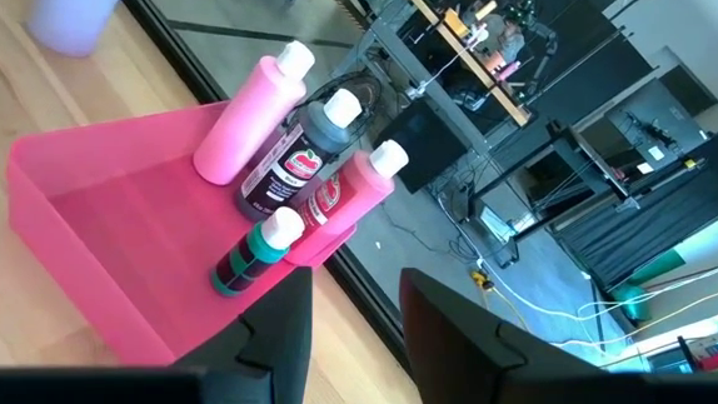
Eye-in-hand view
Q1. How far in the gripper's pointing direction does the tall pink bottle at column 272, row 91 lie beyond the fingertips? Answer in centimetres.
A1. Approximately 27.3 centimetres.

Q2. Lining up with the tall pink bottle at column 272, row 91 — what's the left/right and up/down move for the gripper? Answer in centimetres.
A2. Left: 5.5 centimetres / up: 3.2 centimetres.

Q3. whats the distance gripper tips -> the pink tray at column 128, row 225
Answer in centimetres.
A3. Approximately 28.5 centimetres.

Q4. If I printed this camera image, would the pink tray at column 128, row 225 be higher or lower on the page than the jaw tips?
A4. Higher.

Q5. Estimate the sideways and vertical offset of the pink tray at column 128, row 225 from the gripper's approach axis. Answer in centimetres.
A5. Left: 17.2 centimetres / down: 7.0 centimetres.

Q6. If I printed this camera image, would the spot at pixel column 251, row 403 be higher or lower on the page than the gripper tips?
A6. Lower.

